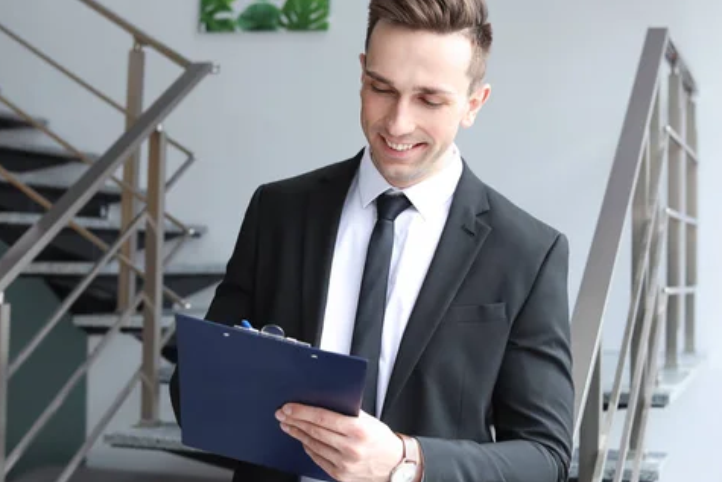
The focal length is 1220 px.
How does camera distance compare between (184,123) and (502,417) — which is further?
(184,123)

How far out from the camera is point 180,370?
1.28 m

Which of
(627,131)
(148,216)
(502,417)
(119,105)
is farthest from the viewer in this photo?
(119,105)

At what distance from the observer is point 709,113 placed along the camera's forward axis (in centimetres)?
389

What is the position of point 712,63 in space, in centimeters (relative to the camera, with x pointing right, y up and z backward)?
(112, 57, -390)

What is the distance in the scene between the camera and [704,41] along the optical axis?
391 cm

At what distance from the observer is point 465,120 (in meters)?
1.34

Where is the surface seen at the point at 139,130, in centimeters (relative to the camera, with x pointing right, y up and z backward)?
(-58, 29, -321)

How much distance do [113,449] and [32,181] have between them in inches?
42.4

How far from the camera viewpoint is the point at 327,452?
1.18 meters

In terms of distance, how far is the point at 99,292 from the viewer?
389cm

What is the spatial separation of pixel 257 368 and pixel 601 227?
1180 mm

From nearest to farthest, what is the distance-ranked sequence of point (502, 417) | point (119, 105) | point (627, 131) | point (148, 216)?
1. point (502, 417)
2. point (627, 131)
3. point (148, 216)
4. point (119, 105)

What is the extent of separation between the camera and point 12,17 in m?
4.67

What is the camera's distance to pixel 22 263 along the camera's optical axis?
2.70 meters

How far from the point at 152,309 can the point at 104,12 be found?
1.09m

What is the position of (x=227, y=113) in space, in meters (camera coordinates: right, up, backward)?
(-0.49, 0.46, -4.44)

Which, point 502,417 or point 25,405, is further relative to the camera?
point 25,405

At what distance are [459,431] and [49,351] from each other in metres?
3.63

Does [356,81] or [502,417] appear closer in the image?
[502,417]

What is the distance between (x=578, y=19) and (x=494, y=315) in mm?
2929

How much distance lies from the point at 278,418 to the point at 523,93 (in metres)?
3.02

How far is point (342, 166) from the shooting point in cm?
142
